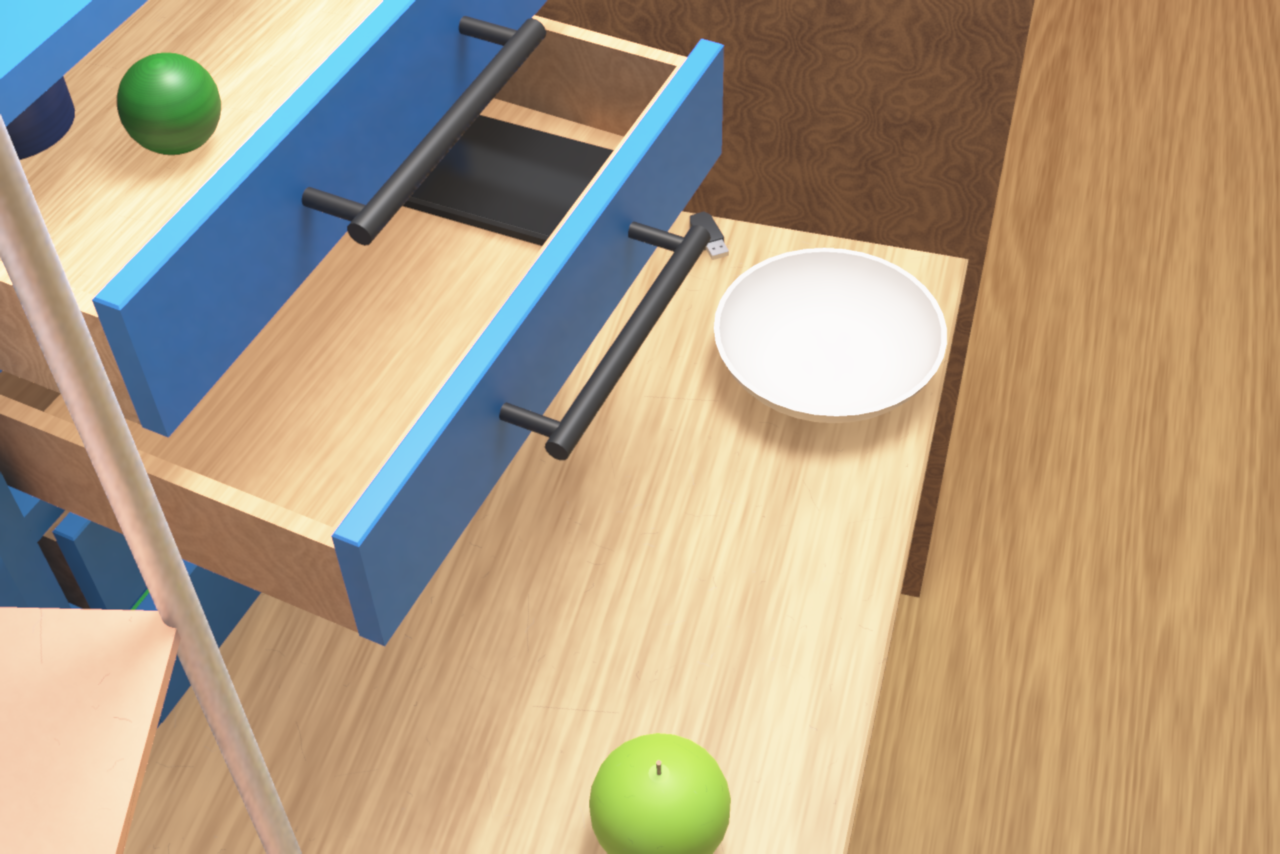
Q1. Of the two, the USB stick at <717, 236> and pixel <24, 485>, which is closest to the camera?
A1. pixel <24, 485>

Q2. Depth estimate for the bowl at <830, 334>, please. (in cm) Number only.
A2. 101.2

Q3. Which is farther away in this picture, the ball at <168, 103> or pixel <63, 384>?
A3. ball at <168, 103>

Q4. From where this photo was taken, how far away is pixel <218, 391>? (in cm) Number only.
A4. 72.8

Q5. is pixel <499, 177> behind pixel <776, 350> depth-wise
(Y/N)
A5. N

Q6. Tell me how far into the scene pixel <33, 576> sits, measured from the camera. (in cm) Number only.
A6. 70.6

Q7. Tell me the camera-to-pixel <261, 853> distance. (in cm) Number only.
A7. 79.8

